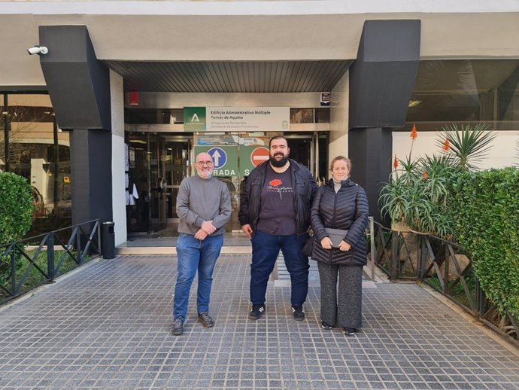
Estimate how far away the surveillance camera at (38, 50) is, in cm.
610.5
